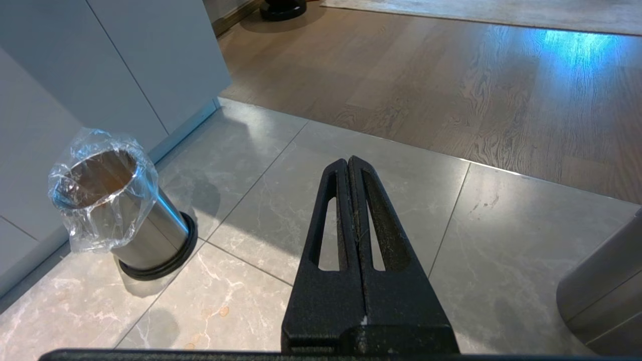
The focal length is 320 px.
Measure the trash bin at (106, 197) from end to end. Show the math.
True size ≈ 38.7 cm
Edge pixels: (70, 146), (161, 276)
Apparent size = √((161 - 70)² + (276 - 146)²) = 159 px
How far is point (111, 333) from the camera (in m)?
0.773
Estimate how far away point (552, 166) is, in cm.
93.9
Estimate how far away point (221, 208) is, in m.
0.982
